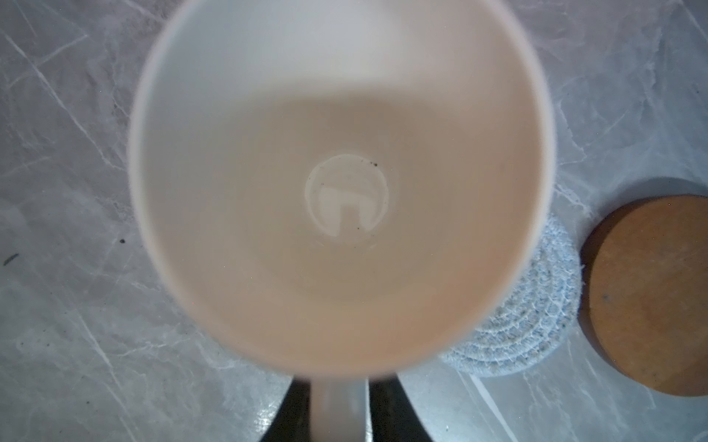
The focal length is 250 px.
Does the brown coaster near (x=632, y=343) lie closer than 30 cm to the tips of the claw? yes
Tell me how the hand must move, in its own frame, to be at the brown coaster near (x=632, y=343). right: 16.8 cm, then down: 3.8 cm, then forward: 3.4 cm
